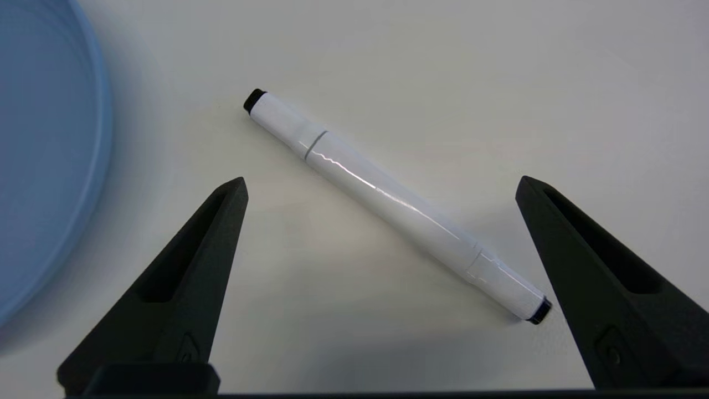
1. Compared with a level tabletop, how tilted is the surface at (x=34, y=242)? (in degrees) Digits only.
6
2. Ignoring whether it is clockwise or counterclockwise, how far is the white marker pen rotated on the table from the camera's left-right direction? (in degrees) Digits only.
37
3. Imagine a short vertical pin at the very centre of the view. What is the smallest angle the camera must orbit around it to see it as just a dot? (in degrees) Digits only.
9
